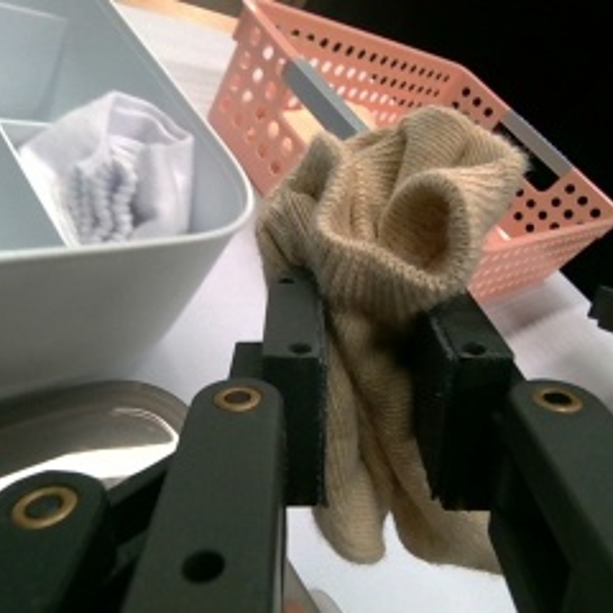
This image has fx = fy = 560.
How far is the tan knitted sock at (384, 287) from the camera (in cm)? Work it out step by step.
Real size ≈ 7.9 cm
Edges: (366, 561), (396, 125)
Size in the image = √((396 - 366)² + (561 - 125)²) = 437 px
Depth = focal length · real size / size in the image = 560 · 7.9 / 437 = 10.1 cm
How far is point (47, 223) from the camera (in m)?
0.167
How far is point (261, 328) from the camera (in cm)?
26.5
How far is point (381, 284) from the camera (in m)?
0.092
